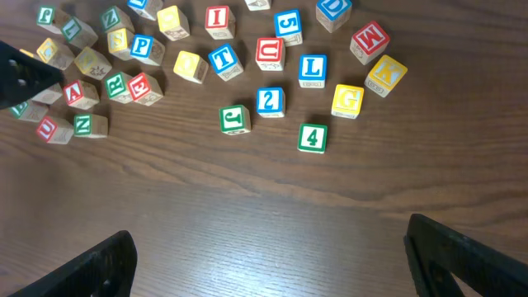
**Question:** Would lining up on the cube @ (235, 122) mean heading right? Write 1 for yes and 0 for no.
**Answer:** 0

**Question:** Robot self-check: advance 98 mm in gripper direction; still short of the green block @ (312, 132)? Write 1 for yes and 0 for no.
**Answer:** 1

**Question:** Advance the TCP 500 mm along its approach direction: would it remain short of the cube @ (235, 122)? Write 1 for yes and 0 for no.
**Answer:** 0

**Question:** How far do I need to slide sideways to line up with the green block @ (312, 132)? In millimetres, please. Answer in a sentence.
**Answer:** It comes to 56 mm to the right.

